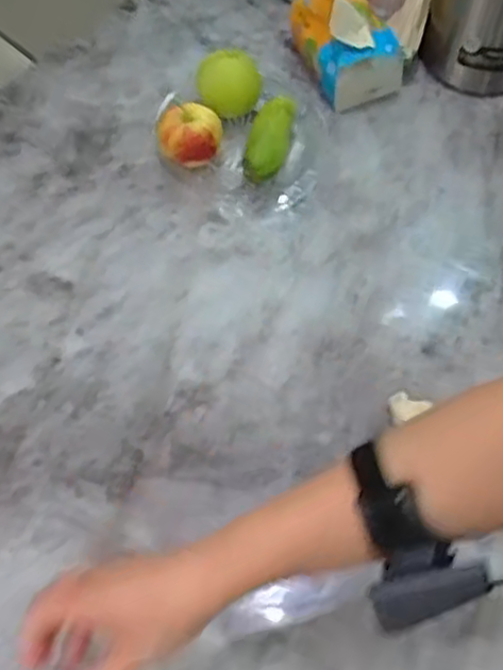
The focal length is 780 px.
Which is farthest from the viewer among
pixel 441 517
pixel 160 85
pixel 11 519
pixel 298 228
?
pixel 160 85

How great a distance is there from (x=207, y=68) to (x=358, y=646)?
25.51 inches

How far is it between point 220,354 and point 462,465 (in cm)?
36.5

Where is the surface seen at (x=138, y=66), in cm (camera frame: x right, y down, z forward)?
(-13.8, -32.9, 98.7)

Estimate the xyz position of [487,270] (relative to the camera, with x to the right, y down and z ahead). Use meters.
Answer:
(0.252, -0.068, 0.826)

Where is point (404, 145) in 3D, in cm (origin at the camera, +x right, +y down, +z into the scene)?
(18.3, -22.5, 93.5)

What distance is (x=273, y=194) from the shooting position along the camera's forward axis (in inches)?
33.77

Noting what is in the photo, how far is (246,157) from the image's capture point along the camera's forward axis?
870mm

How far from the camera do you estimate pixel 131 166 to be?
886mm

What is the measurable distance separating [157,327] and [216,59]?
1.088ft

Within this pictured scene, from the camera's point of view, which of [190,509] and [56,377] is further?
[56,377]

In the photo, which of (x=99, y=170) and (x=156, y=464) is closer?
(x=156, y=464)

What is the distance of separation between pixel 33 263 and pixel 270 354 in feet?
0.874

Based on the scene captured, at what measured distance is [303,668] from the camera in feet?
1.982

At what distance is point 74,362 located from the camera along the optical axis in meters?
0.756

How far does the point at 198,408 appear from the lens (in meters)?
0.721

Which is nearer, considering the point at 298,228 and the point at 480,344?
the point at 480,344

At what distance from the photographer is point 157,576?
18.83 inches

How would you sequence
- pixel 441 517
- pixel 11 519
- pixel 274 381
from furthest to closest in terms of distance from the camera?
pixel 274 381 → pixel 11 519 → pixel 441 517

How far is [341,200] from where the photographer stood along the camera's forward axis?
872 millimetres

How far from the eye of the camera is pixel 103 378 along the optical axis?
74.9 centimetres

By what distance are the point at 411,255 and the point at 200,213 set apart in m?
0.232

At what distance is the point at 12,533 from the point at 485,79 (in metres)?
0.761
